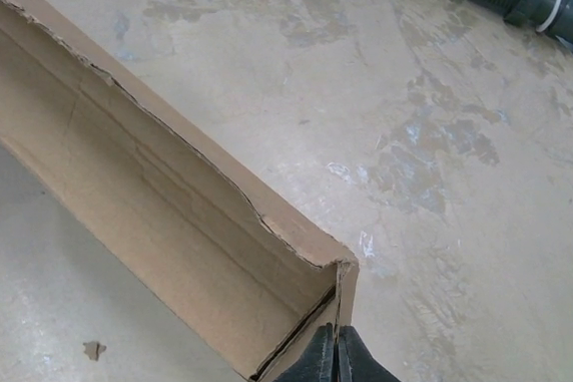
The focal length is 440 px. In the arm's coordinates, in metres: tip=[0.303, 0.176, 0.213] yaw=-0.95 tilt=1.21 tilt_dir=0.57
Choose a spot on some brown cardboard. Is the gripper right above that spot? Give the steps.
Brown cardboard: pixel (250, 273)
Where the gripper would land: (308, 379)
Offset right in the picture ~ -0.030 m
Offset up in the picture ~ 0.019 m
Picture right, in the arm's axes = (cos(yaw), sin(yaw)) = (cos(-0.95), sin(-0.95)) = (0.582, -0.813)
Picture up, in the arm's axes = (-sin(yaw), cos(yaw)) = (0.813, 0.582)
Move = offset right * picture right + offset up * picture up = -0.030 * (0.582, -0.813) + 0.019 * (0.813, 0.582) = (-0.002, 0.035) m
Target = tip + move = (0.303, 0.176) + (-0.002, 0.035) = (0.301, 0.211) m
Length of the move = sqrt((-0.002)**2 + 0.035**2) = 0.035 m
Lined up (within 0.02 m)? 0.035 >= 0.02, so no
